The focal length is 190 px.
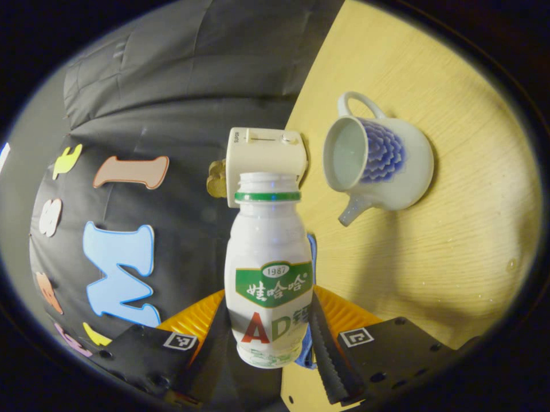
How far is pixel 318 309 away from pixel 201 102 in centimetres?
77.1

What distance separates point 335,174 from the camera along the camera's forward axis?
14.7cm

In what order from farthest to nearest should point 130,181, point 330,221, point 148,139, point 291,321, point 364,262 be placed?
point 148,139 → point 130,181 → point 330,221 → point 364,262 → point 291,321

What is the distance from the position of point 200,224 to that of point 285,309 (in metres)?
0.456

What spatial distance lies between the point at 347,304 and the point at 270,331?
53mm

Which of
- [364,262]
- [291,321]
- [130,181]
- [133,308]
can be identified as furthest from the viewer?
[130,181]

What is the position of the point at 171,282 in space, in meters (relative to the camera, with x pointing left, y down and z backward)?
(0.279, 0.234, -0.402)

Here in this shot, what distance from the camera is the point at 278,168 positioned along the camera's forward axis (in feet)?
1.181

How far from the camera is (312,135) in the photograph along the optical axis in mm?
369

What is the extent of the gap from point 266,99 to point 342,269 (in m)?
0.675

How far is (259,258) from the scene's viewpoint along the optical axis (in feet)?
0.294

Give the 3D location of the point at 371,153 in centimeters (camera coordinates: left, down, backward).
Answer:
(-6.0, -3.7, -9.9)

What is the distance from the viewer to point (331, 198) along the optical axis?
0.953 ft

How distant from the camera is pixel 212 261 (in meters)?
0.461

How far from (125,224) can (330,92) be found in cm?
65.1

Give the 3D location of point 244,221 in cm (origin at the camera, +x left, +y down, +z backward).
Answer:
(1.6, 0.9, -9.7)

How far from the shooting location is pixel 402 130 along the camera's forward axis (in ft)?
0.334

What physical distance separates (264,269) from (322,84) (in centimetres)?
41.7

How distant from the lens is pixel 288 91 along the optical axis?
1.815 feet

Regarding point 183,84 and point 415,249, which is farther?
point 183,84

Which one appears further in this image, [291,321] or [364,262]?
[364,262]

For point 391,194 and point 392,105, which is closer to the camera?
point 391,194

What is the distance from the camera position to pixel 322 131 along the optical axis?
32.4 centimetres
